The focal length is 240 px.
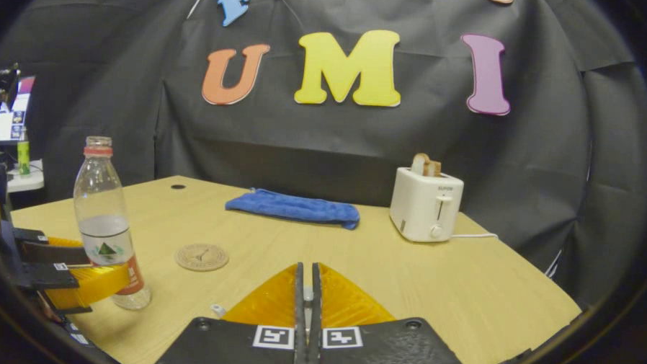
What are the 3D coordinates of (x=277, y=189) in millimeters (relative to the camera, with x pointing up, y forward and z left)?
(-33, 788, 162)

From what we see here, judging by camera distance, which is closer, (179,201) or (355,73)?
(179,201)

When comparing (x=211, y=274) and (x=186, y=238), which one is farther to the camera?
(x=186, y=238)

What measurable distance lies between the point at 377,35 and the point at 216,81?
68.6 centimetres

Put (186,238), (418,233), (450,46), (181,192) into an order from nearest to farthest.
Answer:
1. (186,238)
2. (418,233)
3. (450,46)
4. (181,192)

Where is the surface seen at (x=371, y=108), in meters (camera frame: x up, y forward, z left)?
(0.254, 0.660, -0.150)

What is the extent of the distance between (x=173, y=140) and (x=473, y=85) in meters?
1.226

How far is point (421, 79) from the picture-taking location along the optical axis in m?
0.587

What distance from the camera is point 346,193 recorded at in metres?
0.728

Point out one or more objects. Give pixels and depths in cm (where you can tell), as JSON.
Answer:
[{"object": "folded blue cloth", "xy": [293, 207], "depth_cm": 58.8}, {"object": "round coaster", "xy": [201, 257], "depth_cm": 32.7}, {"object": "screen", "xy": [16, 114]}, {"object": "white toaster", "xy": [426, 207], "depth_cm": 44.1}]

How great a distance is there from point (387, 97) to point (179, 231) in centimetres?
69.2

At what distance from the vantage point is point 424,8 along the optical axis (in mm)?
534

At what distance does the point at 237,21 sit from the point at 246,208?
0.986 m

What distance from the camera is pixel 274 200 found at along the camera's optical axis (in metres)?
0.629

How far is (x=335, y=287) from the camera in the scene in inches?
4.50

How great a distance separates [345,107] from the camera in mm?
684

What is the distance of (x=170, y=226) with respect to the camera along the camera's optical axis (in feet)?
1.367

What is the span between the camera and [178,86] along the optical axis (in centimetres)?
83.9
